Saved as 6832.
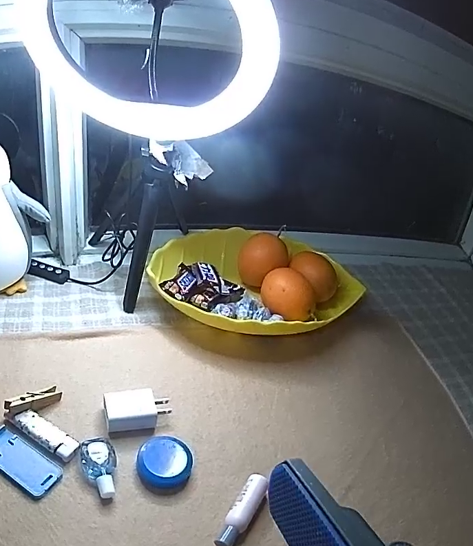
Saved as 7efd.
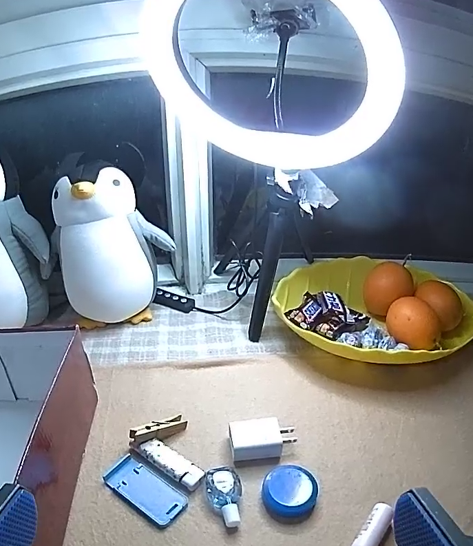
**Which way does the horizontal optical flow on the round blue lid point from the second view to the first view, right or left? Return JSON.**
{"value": "left"}

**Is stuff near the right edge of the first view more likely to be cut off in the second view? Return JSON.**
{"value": "yes"}

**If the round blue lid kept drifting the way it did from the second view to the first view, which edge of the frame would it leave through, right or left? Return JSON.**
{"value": "left"}

